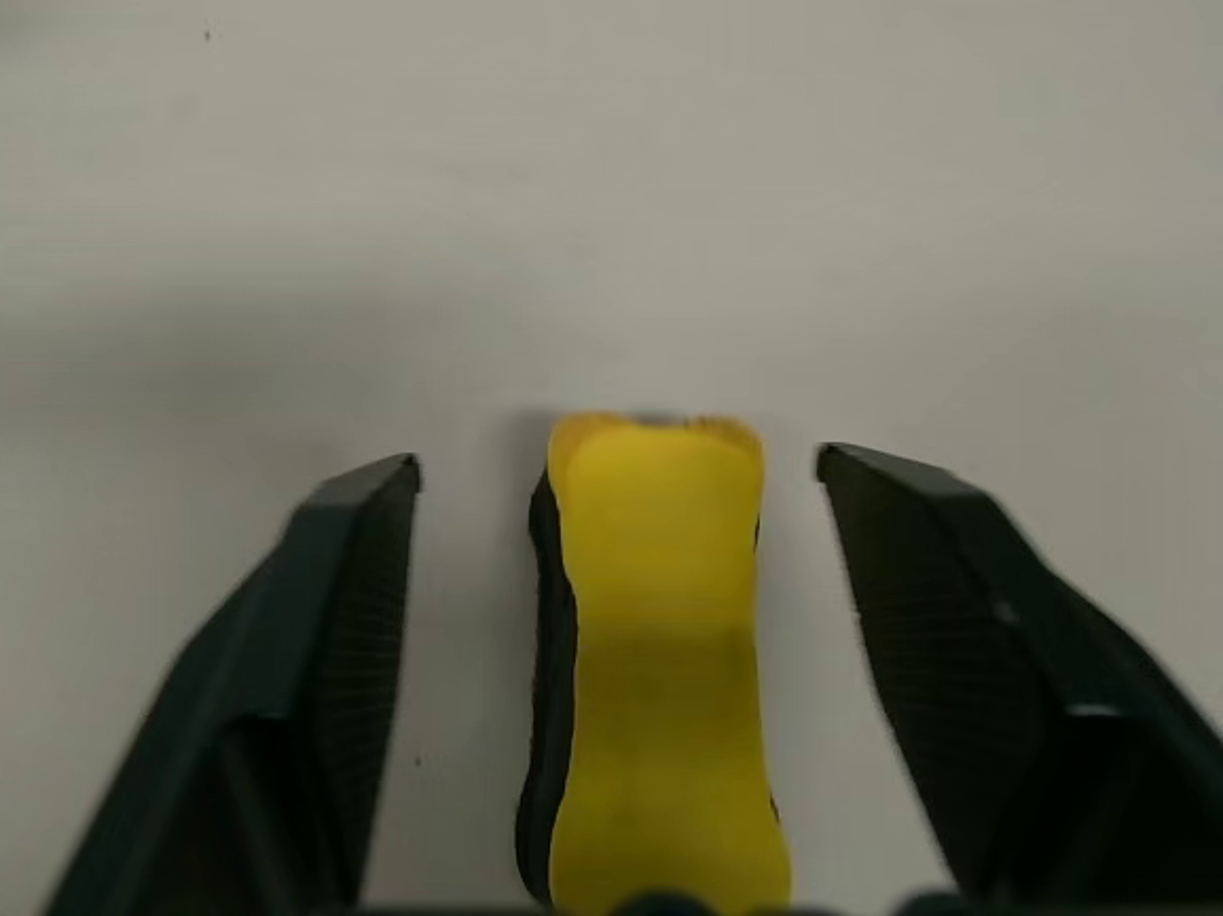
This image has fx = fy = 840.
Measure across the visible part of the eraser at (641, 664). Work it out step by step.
Physical span ≈ 3.5 cm
Edge pixels: (536, 664), (756, 664)
Span in the image = 756 - 536 = 220 px
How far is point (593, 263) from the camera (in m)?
0.16
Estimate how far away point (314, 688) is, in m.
0.06
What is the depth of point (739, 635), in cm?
12.3
